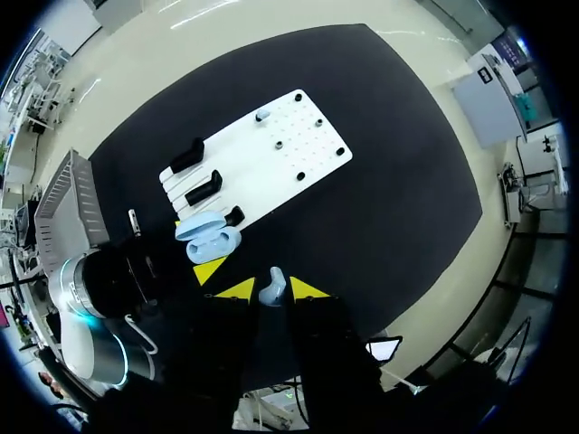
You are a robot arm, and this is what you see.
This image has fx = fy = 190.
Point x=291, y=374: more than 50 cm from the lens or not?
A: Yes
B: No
B
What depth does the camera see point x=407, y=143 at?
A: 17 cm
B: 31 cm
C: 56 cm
B
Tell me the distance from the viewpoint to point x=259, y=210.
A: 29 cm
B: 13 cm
A
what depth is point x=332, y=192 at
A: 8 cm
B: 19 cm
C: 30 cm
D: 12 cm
C
